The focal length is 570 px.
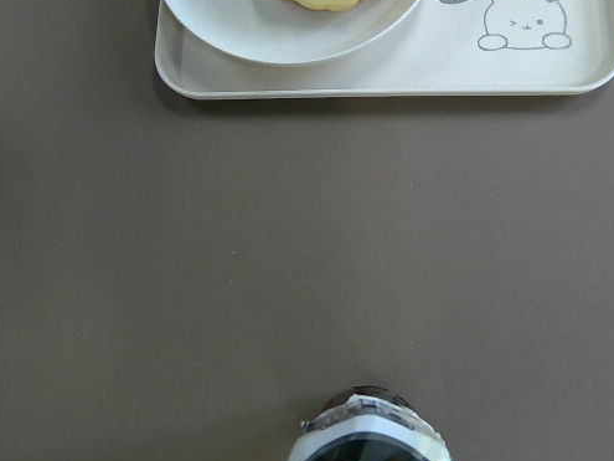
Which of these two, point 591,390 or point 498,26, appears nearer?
point 591,390

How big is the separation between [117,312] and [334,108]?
191 mm

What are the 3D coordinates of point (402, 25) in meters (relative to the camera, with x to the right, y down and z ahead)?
(0.064, -0.138, 0.383)

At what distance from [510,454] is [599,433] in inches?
2.02

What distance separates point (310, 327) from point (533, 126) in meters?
0.190

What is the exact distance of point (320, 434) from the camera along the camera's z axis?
0.211 metres

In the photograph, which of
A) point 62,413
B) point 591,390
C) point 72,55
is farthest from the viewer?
point 72,55

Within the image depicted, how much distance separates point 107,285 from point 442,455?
24.9 centimetres

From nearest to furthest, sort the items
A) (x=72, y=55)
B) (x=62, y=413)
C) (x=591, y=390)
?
(x=591, y=390)
(x=62, y=413)
(x=72, y=55)

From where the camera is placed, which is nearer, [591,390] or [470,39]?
[591,390]

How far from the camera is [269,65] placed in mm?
367

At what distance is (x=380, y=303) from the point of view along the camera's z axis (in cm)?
34.9

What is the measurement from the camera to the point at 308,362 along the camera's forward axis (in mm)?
346

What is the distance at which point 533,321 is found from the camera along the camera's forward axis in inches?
13.30

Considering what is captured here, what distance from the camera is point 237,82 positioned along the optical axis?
1.262ft

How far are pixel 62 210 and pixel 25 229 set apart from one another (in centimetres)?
2.7

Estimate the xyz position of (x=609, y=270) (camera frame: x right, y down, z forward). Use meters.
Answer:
(0.180, 0.024, 0.339)

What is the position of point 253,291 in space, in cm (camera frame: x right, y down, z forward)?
(-3.3, 3.8, 35.8)

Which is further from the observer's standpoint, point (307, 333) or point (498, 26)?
point (498, 26)

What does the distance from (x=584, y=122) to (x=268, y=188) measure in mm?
205

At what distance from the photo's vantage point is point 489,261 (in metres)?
0.348

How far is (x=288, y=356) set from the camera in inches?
13.71

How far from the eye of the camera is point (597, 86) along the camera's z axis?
1.158ft
